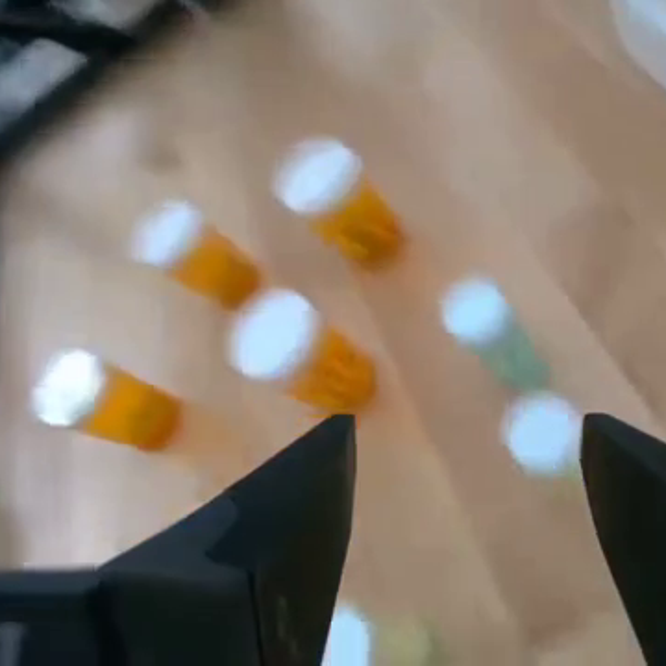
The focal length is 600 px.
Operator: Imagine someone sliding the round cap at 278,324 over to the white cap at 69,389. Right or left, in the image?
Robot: left
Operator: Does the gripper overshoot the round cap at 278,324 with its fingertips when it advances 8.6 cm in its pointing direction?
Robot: no
